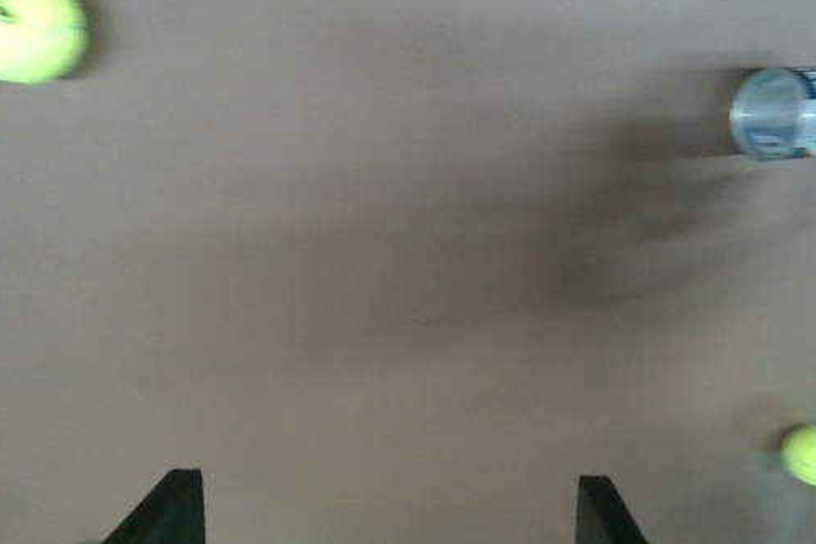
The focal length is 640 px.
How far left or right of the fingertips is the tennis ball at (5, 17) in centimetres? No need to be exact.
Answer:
Left by 21 cm
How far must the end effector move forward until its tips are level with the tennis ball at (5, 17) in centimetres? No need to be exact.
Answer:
18 cm
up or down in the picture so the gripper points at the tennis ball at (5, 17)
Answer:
Up
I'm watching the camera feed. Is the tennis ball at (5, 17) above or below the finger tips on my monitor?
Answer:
Above
